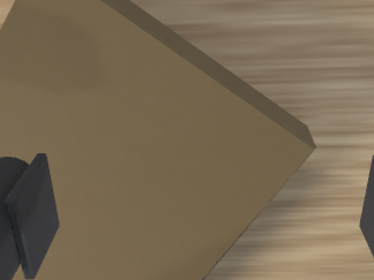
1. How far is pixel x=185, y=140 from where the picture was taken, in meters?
Roughly 0.152m
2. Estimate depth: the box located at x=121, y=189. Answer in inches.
Roughly 6.4in
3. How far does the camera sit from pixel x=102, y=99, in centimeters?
Roughly 15.1cm
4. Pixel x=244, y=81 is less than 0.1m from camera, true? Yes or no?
No
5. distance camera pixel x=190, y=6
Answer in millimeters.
Roughly 160mm
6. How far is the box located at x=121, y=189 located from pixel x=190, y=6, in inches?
Roughly 2.7in
